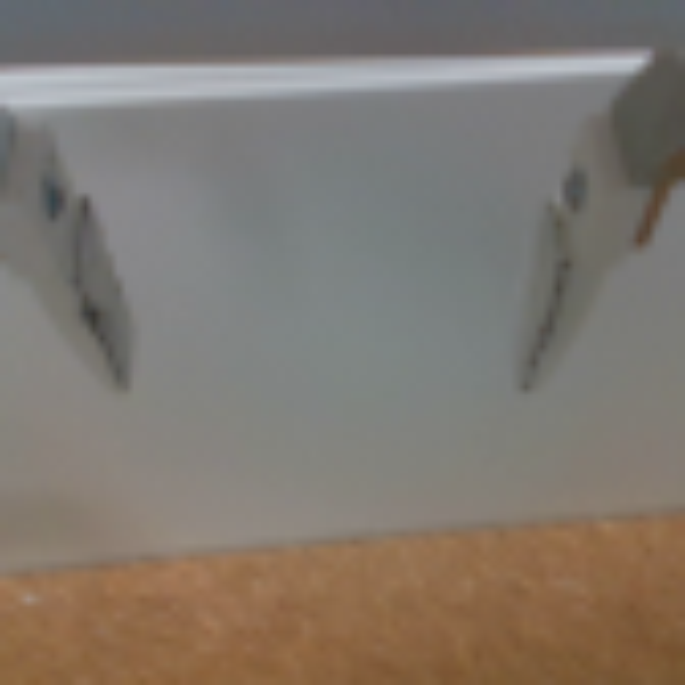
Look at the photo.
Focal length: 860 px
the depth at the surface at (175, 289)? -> 0.297 meters.
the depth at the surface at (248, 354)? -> 0.326 meters.
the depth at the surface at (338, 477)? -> 0.392 meters.
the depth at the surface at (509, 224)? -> 0.290 meters.
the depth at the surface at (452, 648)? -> 0.396 meters.
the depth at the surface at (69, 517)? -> 0.396 meters.
